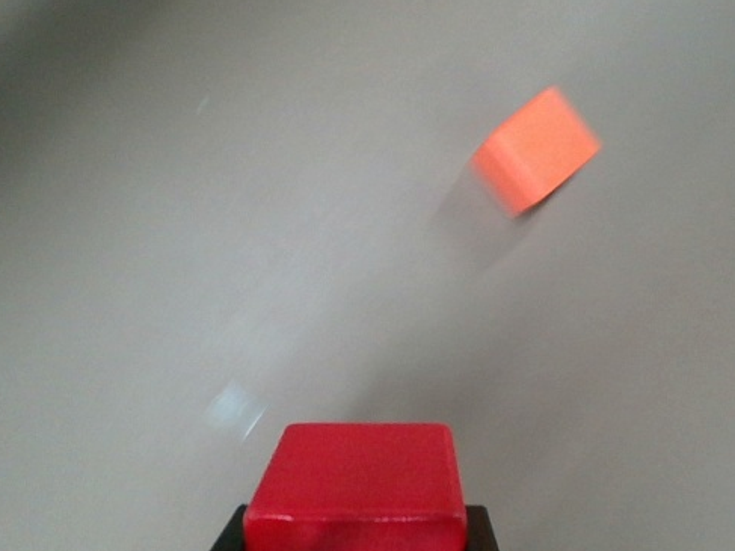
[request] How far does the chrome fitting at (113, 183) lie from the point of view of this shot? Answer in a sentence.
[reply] I can't see the chrome fitting here.
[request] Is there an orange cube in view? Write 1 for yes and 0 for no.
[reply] 1
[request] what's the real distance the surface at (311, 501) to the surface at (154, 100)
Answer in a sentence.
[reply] They're about 12.7 inches apart.
